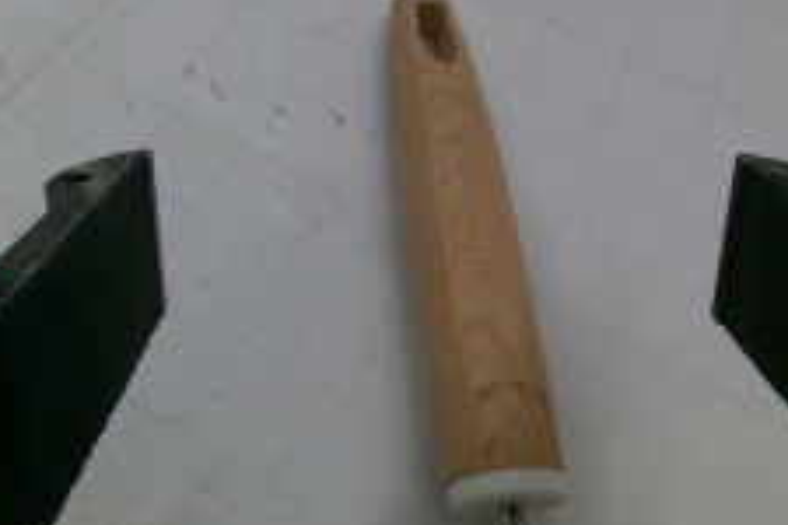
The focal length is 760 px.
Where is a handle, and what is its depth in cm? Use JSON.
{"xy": [485, 355], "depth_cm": 13.3}
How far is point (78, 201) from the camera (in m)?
0.083
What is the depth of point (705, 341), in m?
0.159
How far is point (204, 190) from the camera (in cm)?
16.8
